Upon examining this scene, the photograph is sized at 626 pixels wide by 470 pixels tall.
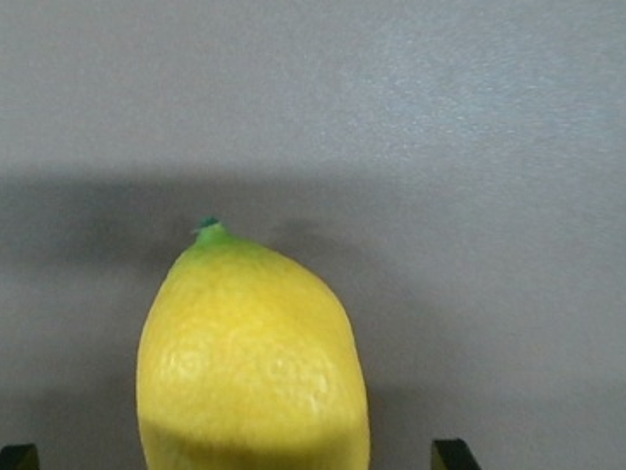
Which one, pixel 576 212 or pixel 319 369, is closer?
pixel 319 369

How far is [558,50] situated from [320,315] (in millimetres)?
107

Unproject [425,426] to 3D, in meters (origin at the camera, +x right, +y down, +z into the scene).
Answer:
(0.035, 0.060, 0.213)

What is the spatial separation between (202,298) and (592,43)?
0.446 feet

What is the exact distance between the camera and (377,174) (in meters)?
0.204

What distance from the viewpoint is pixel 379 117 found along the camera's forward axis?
202 mm

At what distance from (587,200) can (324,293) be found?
0.088 metres

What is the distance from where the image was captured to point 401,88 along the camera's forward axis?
20.0 cm

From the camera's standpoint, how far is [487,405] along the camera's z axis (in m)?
0.212

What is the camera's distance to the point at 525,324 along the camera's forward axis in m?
0.209

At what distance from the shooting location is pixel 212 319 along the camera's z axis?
15.8 centimetres

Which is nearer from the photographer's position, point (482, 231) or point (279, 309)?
point (279, 309)

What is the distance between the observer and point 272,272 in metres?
0.170

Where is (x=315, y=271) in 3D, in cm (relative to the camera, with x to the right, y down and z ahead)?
(0.1, 1.1, 20.8)

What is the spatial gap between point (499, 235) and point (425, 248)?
0.074 ft

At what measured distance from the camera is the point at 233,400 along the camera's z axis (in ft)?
0.501

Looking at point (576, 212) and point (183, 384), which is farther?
point (576, 212)

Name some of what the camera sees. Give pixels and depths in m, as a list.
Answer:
- lemon [250, 395]: 0.153 m
